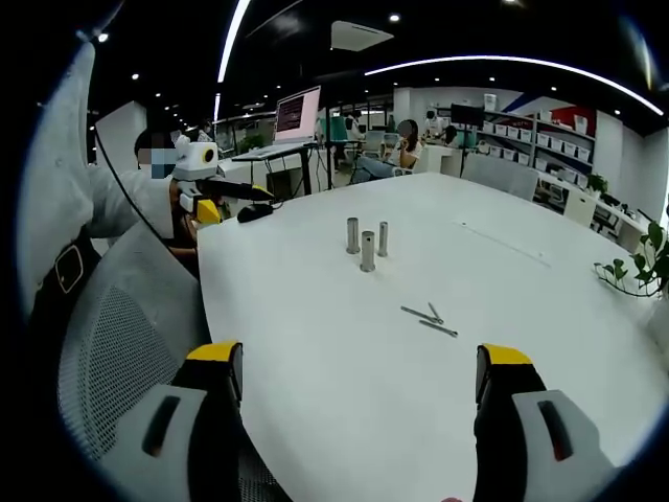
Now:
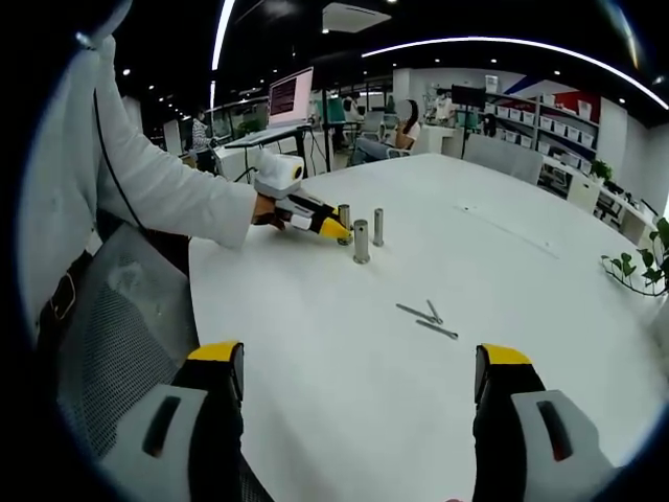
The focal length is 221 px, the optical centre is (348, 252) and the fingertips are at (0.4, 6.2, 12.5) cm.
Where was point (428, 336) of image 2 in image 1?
[430, 336]
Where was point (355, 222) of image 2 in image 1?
[363, 233]
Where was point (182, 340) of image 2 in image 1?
[190, 339]
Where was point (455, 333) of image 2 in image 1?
[455, 331]
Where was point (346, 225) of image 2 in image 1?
[354, 236]
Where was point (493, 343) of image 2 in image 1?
[494, 343]
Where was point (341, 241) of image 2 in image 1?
[349, 250]
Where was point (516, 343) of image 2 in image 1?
[512, 341]
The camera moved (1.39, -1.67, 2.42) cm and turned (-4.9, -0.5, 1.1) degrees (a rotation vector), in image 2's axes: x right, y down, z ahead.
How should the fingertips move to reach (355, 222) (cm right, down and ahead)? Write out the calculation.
Match in image 1: (363, 233)
Lens distortion: too large to triangulate
Depth by eye ≈ 30.8 cm
Right of the camera ≈ 1.1 cm
Down from the camera ≈ -4.3 cm
Offset = (right, down, depth) − fingertips = (1.1, -4.3, 30.8) − (0.4, 6.2, 12.5) = (0.7, -10.5, 18.3) cm
Between the fingers? no
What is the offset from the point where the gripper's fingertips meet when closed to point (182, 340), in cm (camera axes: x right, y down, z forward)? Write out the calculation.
Match in image 1: (190, 339)
Lens distortion: too large to triangulate
Depth by eye ≈ 22.9 cm
Right of the camera ≈ -23.4 cm
Down from the camera ≈ 12.4 cm
Offset = (right, down, depth) − fingertips = (-23.4, 12.4, 22.9) − (0.4, 6.2, 12.5) = (-23.8, 6.2, 10.4) cm
Between the fingers? no
